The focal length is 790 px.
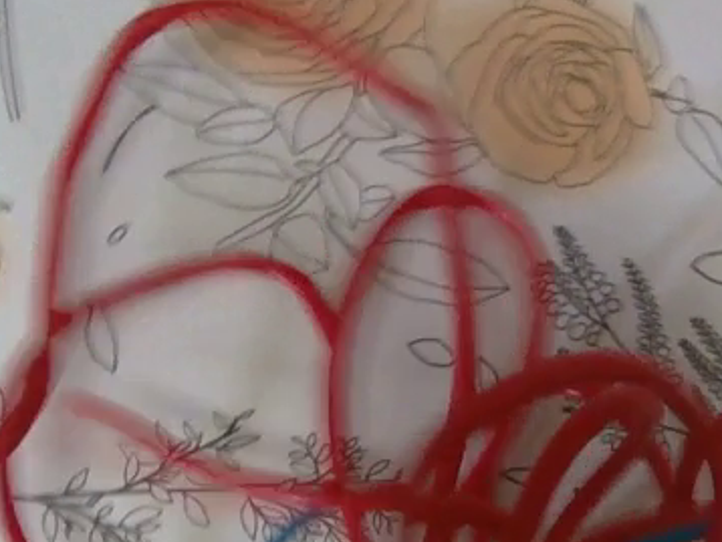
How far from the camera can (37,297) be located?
0.391 feet

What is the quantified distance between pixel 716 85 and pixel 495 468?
62 mm

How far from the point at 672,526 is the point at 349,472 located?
0.045m

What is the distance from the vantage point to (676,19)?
0.357 feet

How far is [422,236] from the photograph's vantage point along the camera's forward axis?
0.111 m

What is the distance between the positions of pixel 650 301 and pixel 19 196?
9.1 centimetres

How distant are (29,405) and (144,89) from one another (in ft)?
0.158

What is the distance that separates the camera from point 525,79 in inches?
4.38

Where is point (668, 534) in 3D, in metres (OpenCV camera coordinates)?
(0.042, 0.036, 0.100)

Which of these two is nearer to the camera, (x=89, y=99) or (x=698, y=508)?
(x=698, y=508)

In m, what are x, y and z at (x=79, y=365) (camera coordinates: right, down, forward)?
(-0.040, 0.014, 0.117)

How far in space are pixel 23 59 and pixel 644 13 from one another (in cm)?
8.9

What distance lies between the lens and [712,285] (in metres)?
0.104

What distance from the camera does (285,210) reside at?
0.377 ft

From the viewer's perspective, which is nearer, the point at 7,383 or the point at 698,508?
the point at 698,508

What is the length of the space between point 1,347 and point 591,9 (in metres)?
0.097

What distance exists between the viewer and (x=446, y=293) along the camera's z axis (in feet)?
0.361

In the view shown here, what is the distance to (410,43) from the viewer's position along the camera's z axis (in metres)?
0.114

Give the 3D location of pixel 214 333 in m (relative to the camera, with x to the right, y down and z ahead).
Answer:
(-0.020, 0.009, 0.115)

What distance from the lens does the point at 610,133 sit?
109mm
